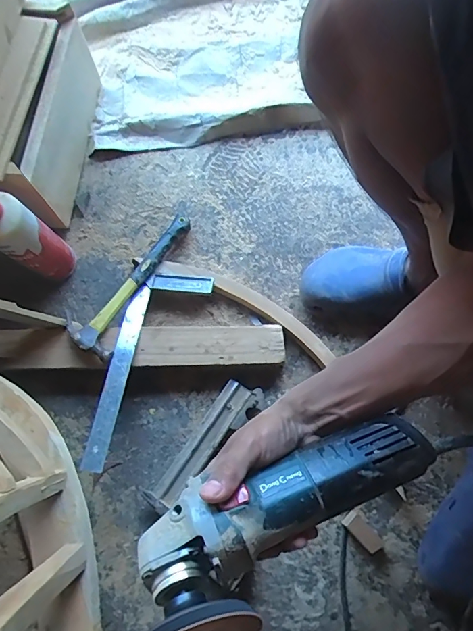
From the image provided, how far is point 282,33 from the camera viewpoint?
776 millimetres

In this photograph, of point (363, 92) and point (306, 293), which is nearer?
point (363, 92)

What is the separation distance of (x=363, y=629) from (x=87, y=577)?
0.376 metres

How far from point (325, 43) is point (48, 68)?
19.66 inches

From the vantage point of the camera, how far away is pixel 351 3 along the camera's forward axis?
26.9 centimetres

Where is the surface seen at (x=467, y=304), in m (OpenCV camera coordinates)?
(0.199, -0.010, 0.367)

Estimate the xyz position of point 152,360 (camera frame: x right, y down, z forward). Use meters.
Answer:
(-0.122, 0.065, 0.617)

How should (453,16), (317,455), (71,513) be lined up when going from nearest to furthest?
(453,16) → (317,455) → (71,513)

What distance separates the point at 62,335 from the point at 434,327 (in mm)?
498

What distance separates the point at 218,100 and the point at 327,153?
0.719 feet

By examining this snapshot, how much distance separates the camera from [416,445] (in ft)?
1.204

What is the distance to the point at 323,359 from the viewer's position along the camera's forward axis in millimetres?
642

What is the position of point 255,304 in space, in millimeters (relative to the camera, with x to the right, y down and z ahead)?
(29, -18, 673)

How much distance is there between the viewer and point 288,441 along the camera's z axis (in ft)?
1.237

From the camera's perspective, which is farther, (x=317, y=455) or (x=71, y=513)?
(x=71, y=513)

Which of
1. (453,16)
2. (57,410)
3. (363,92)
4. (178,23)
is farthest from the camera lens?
(178,23)

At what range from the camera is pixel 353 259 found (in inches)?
25.34

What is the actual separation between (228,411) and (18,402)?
27.1 centimetres

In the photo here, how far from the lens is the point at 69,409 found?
642 mm

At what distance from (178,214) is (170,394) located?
0.969ft

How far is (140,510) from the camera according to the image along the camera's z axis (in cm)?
60.4

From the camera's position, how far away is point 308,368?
0.650 m
